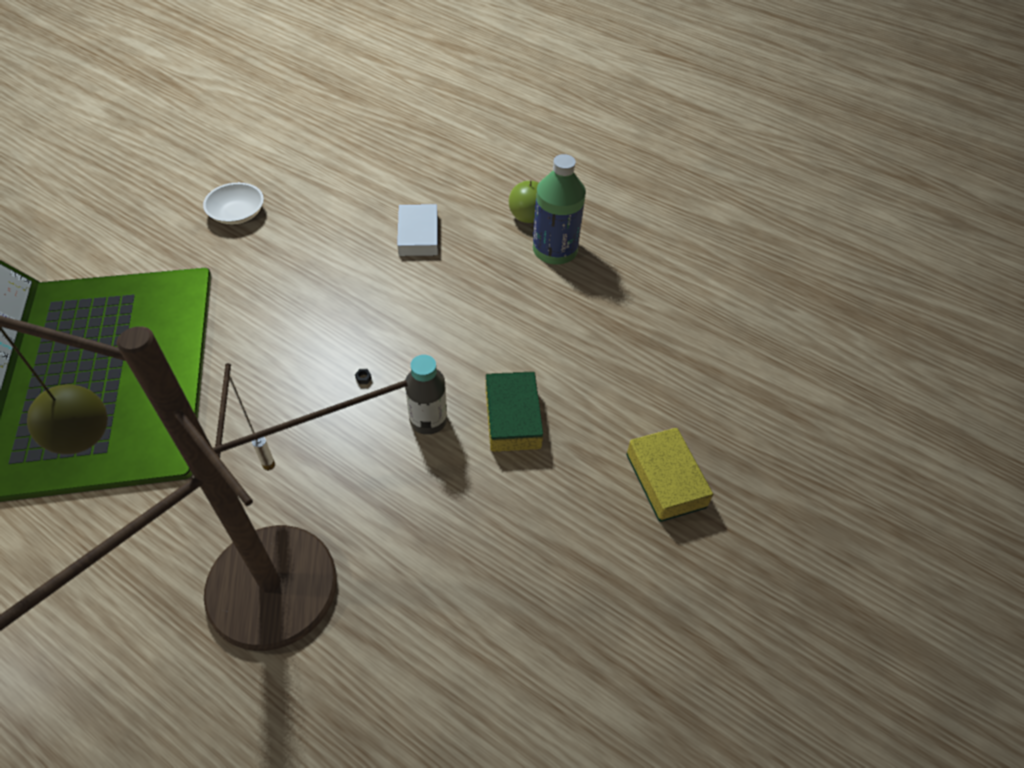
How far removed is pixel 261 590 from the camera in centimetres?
82.6

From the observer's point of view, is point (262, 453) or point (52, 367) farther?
point (52, 367)

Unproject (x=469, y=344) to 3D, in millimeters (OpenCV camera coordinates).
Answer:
(-59, -55, 1062)

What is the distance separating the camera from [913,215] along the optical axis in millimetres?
1259

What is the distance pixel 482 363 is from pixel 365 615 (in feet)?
1.215

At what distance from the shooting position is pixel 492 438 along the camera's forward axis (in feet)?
3.057

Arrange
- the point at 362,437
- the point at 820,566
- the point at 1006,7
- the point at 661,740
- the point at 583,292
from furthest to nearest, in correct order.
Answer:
the point at 1006,7
the point at 583,292
the point at 362,437
the point at 820,566
the point at 661,740

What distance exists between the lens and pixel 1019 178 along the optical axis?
1328 mm

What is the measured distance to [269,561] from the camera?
788 millimetres

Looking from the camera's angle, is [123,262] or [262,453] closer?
[262,453]

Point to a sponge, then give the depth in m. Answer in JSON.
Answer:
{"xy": [513, 411], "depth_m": 0.955}

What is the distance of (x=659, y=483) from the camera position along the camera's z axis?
90.0 cm

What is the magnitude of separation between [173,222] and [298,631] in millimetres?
708

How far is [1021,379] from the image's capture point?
3.470 feet

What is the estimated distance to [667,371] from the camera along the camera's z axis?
1045 millimetres

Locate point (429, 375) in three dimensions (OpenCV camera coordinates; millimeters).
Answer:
(-96, -10, 891)

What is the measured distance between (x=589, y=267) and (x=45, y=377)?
758 mm

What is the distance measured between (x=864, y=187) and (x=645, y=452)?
70.9 cm

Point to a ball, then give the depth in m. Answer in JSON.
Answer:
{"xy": [67, 419], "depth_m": 0.597}
